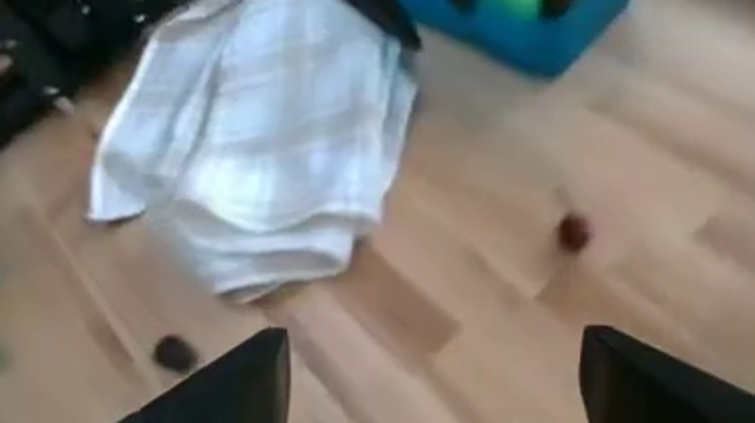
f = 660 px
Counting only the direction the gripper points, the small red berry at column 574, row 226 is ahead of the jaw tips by 28.3 centimeters.
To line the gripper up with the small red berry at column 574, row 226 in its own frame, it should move 10.7 centimeters to the right and 7.8 centimeters down.
